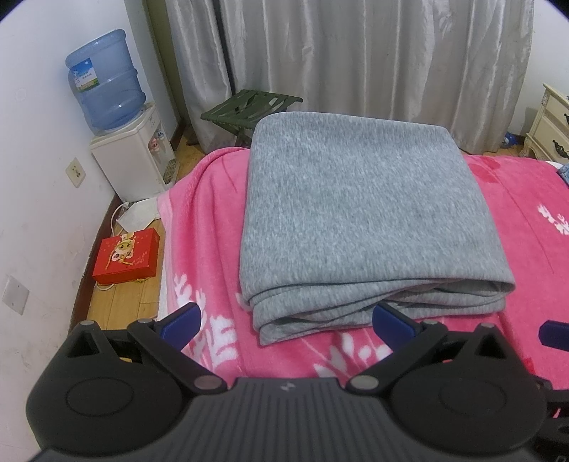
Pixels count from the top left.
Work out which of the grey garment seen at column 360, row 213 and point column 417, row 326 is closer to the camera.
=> point column 417, row 326
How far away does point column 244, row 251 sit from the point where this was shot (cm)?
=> 19.4
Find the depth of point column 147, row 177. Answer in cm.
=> 89.6
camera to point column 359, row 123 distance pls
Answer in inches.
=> 9.3
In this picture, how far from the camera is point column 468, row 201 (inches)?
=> 7.5
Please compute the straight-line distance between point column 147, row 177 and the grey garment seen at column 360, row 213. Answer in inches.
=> 37.1
